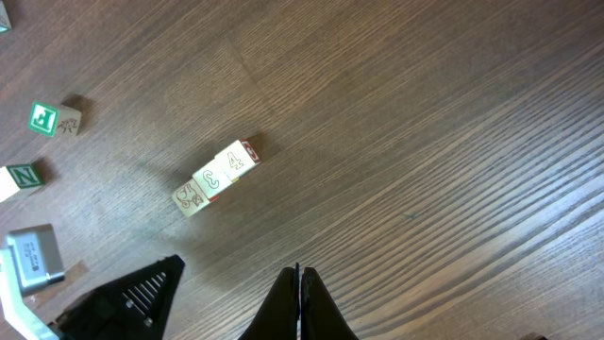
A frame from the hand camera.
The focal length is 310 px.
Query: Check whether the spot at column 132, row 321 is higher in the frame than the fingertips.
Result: no
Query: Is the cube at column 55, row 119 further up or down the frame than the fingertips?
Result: up
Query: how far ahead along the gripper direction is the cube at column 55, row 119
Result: 22.8 cm
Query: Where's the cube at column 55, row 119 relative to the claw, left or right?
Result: left
